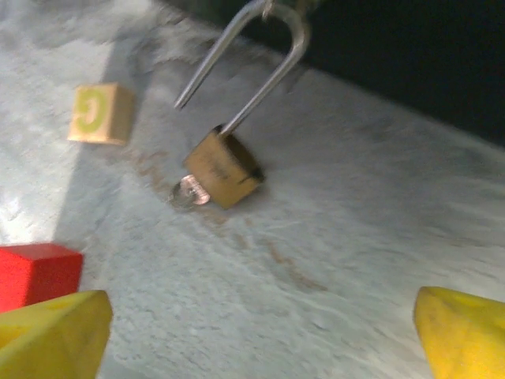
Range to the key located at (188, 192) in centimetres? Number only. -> 15.6
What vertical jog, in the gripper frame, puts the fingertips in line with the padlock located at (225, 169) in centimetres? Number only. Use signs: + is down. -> -2.4
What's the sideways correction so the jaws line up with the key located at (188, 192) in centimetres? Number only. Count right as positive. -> -3.6
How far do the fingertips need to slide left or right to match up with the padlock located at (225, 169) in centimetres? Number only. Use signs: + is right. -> -1.5
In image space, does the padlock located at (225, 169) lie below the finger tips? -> no
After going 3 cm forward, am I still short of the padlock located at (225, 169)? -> yes
